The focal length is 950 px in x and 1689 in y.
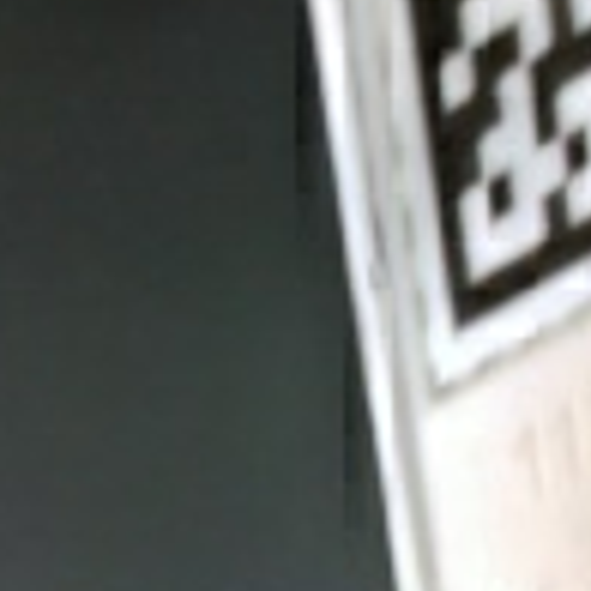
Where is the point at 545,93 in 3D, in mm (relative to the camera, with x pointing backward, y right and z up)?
(-92, 24, 11)

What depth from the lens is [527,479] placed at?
9.8 centimetres

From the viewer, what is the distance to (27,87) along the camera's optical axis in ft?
0.39

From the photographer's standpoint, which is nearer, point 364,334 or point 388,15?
point 388,15

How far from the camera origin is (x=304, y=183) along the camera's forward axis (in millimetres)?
123

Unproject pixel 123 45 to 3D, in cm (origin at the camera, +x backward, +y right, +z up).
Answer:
(-11.9, -2.1, 1.8)

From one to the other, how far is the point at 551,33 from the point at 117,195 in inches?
2.21

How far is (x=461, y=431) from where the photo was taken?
0.10 meters

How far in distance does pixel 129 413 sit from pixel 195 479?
0.01 meters

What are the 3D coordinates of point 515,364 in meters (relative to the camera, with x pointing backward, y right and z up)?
(-0.096, 0.022, -0.004)

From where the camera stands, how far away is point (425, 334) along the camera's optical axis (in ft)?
0.31

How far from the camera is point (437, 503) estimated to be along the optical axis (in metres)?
0.10

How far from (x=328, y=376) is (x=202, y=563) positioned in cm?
2.3

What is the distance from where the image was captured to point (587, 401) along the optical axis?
0.10 m

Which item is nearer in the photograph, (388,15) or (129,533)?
(388,15)

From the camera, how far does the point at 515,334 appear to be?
9.5cm

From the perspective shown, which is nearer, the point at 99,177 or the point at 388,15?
the point at 388,15

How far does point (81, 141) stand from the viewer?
0.12m
